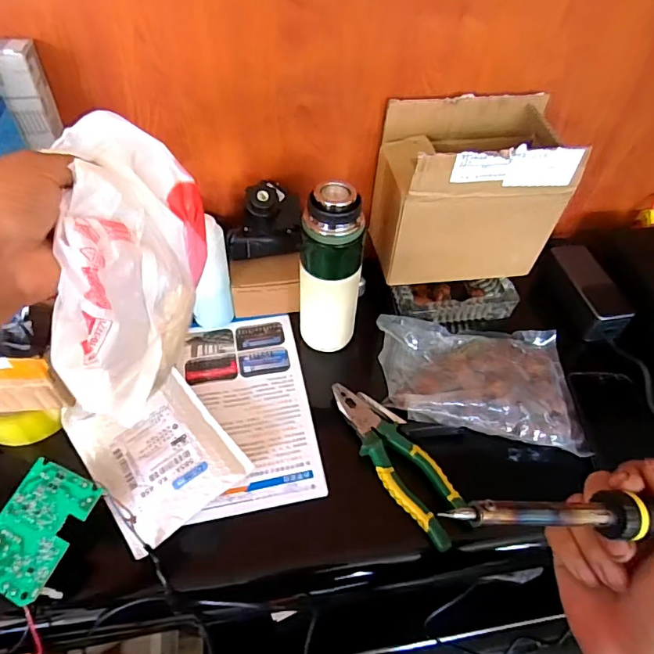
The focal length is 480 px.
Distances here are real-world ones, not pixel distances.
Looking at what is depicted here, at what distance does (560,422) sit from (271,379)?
12.61 inches

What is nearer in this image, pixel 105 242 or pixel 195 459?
pixel 105 242

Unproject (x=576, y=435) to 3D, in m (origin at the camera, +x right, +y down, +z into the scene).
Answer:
(0.271, 0.118, 0.522)

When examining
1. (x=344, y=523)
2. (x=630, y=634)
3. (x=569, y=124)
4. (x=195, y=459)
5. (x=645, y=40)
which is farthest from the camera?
(x=344, y=523)

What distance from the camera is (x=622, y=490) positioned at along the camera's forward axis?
0.865 feet

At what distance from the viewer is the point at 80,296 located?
294 mm

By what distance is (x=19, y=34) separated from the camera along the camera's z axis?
0.434m

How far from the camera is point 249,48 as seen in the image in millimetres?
472

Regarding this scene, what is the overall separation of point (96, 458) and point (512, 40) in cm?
60.9

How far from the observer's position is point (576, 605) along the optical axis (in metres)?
0.288

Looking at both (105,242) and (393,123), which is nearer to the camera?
(105,242)

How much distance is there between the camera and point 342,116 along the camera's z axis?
537 millimetres

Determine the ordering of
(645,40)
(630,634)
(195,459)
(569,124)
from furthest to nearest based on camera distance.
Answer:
(569,124)
(645,40)
(195,459)
(630,634)

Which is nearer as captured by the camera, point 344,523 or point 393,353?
point 393,353

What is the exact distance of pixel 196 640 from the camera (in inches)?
25.60

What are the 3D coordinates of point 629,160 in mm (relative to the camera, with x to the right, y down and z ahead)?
(416, -229, 660)

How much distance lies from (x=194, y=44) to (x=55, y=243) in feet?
0.919

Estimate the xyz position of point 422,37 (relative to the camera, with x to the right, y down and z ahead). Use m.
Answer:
(0.098, -0.295, 0.490)

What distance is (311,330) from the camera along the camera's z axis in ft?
1.867

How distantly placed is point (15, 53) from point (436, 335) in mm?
491

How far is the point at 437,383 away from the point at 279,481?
7.91 inches

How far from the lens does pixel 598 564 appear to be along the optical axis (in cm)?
27.7

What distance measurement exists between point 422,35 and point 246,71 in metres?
0.184
